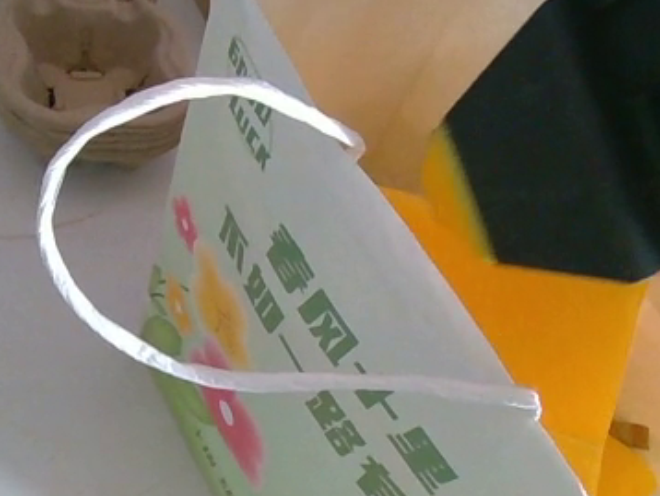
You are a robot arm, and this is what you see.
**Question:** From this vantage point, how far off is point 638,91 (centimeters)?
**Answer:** Approximately 14.2cm

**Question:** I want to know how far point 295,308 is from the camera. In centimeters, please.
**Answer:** Approximately 21.8cm

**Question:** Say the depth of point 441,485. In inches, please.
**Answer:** Approximately 7.3in

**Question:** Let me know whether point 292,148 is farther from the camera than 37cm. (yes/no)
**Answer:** No

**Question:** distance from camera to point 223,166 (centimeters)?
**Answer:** Approximately 23.6cm

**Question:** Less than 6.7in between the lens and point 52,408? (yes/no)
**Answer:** No

